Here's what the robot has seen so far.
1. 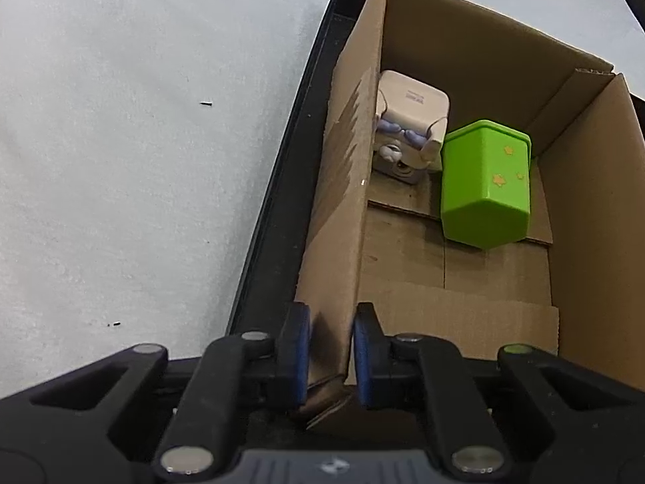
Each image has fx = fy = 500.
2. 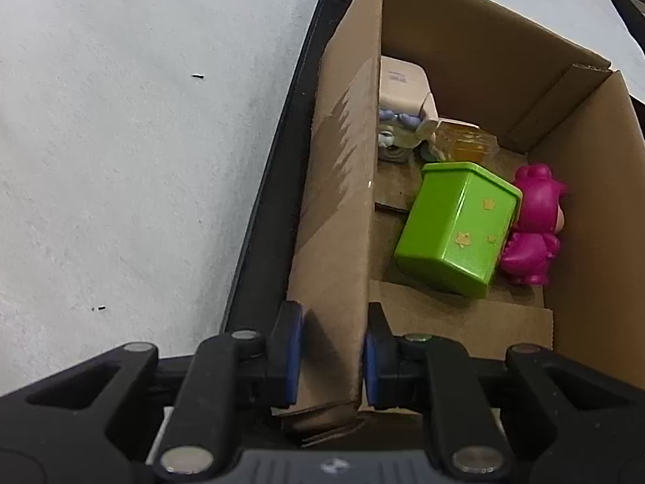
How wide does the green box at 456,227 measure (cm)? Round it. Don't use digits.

Five centimetres.

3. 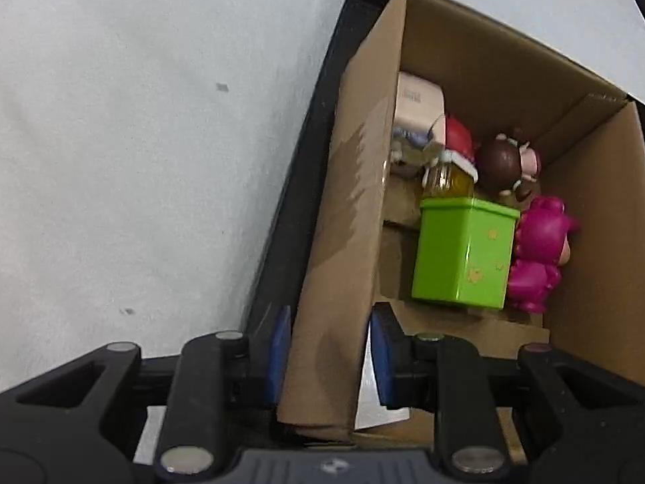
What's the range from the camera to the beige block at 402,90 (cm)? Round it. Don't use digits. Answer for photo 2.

Twenty-three centimetres.

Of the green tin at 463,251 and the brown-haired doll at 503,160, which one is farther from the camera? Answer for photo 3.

The brown-haired doll.

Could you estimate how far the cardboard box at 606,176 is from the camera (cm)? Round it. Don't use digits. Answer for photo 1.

Twenty-three centimetres.

